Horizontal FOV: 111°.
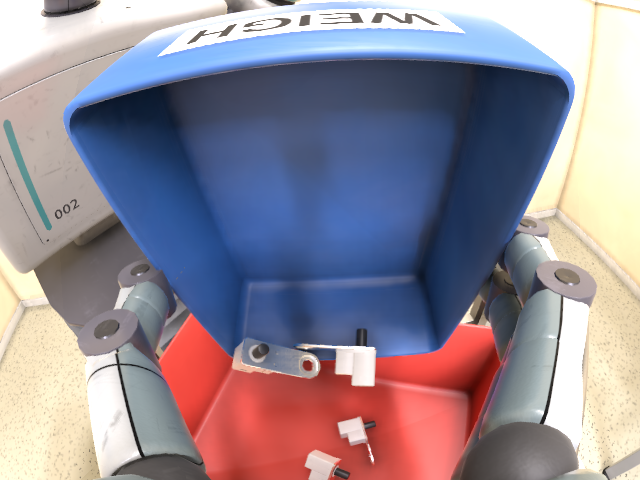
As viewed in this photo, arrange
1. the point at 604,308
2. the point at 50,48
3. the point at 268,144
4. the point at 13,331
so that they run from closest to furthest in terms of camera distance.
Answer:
the point at 268,144 → the point at 50,48 → the point at 604,308 → the point at 13,331

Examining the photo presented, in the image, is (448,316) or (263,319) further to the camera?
(263,319)

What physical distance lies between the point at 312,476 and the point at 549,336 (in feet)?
0.668

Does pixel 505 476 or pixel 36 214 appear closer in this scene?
pixel 505 476

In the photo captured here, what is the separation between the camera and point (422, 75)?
10.4 cm

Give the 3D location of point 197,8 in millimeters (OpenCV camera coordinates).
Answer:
(-134, -254, 284)

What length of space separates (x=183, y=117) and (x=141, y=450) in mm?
114

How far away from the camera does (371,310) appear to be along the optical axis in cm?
19.1

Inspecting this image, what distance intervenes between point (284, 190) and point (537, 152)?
0.106 meters

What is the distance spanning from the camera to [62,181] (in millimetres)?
285

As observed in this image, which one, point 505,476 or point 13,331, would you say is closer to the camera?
point 505,476

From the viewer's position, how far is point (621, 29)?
79.2 centimetres

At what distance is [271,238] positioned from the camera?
175mm

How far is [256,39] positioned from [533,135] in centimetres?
7.2

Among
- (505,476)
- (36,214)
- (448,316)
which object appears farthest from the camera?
(36,214)

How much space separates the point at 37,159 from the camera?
0.238 m

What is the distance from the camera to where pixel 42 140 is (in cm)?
23.1

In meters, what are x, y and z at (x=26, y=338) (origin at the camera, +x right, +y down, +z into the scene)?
(-1.430, 0.480, 1.111)

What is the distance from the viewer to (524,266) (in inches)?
3.12

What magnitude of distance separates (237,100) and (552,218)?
197.9 cm

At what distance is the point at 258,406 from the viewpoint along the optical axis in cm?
27.5

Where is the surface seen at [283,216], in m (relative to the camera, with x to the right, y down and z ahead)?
(-0.018, -0.012, 0.162)

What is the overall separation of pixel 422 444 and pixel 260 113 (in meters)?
0.271
